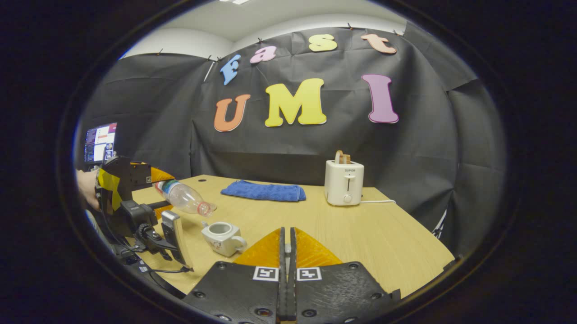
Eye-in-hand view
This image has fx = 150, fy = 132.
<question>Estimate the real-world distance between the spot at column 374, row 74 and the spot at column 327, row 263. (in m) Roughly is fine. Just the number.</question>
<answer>0.83</answer>
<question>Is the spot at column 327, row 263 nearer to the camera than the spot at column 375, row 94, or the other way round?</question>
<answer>spot at column 327, row 263</answer>
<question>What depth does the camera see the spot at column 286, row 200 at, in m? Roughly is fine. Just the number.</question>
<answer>0.53</answer>
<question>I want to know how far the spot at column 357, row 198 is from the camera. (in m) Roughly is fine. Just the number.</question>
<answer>0.45</answer>
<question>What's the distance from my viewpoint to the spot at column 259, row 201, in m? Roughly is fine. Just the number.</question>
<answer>0.52</answer>
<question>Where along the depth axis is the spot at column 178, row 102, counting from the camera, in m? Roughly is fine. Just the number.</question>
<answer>0.83</answer>
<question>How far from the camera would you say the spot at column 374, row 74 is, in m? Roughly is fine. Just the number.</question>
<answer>0.48</answer>
